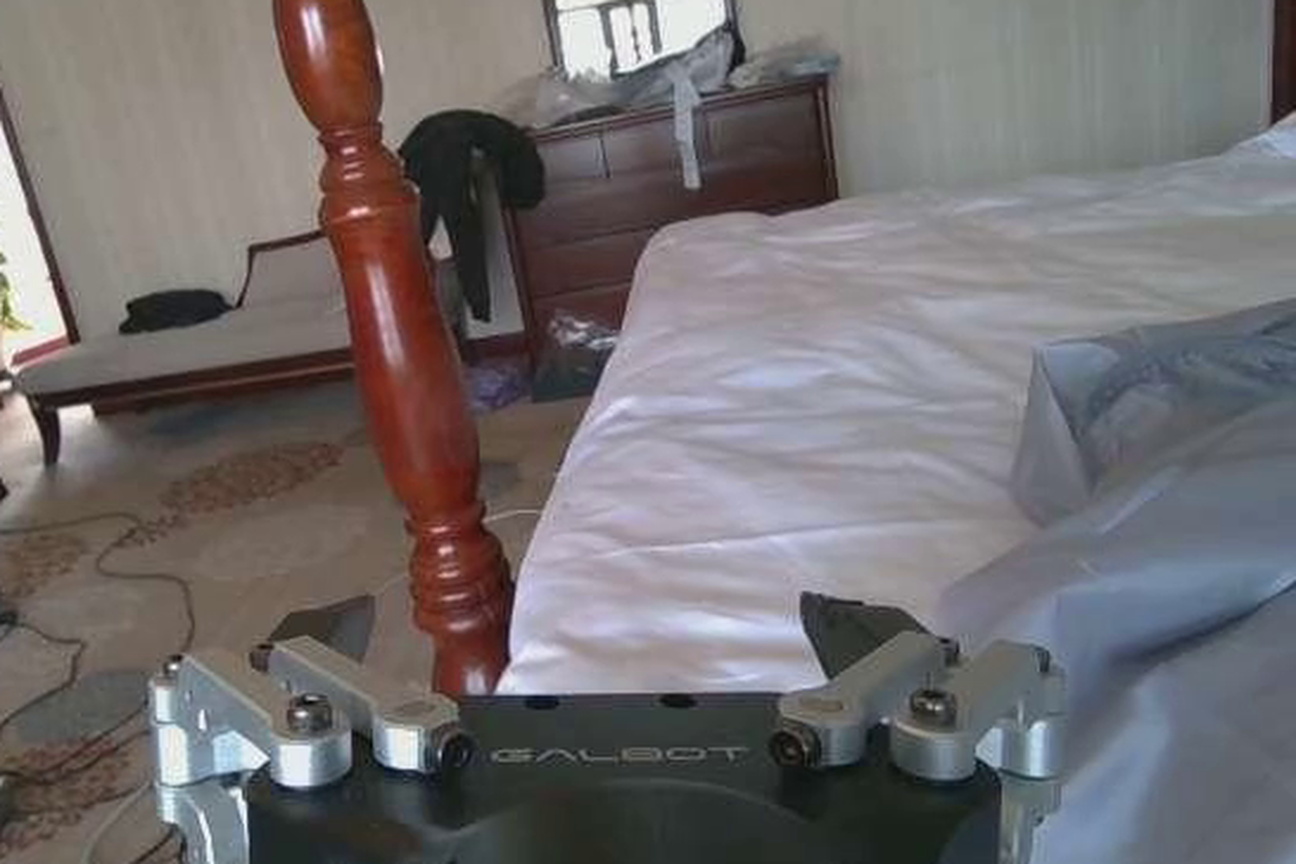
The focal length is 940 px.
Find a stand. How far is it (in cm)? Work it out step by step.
Location: (373, 221)
Endpoints: (335, 260), (423, 239)
Span in pixels = sqrt((423 - 335)**2 + (260 - 239)**2) = 90 px
Actual span ~ 7.7 cm
Depth = focal length * actual span / span in pixels = 940 * 7.7 / 90 = 80.4 cm
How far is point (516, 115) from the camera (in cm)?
333.6
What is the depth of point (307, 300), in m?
3.682
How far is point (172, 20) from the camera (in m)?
3.828
